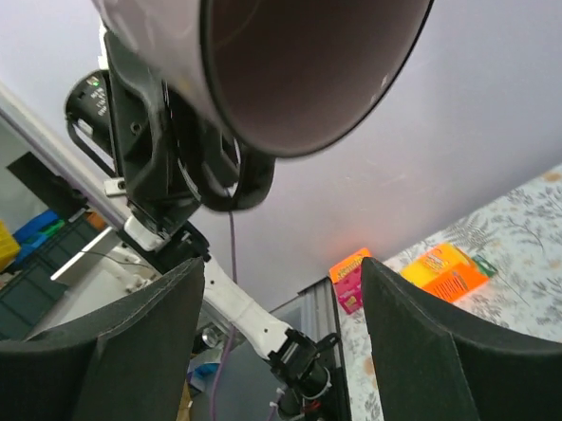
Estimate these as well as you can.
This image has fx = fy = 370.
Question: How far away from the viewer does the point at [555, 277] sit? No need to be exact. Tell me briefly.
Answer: Depth: 566 mm.

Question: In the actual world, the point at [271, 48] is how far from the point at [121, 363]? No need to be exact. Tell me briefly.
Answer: 133 mm

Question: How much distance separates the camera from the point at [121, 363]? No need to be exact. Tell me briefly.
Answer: 75 mm from the camera.

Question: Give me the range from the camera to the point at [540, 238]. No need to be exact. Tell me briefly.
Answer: 638 mm, roughly.

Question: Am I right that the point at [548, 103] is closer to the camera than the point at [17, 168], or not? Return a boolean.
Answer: true

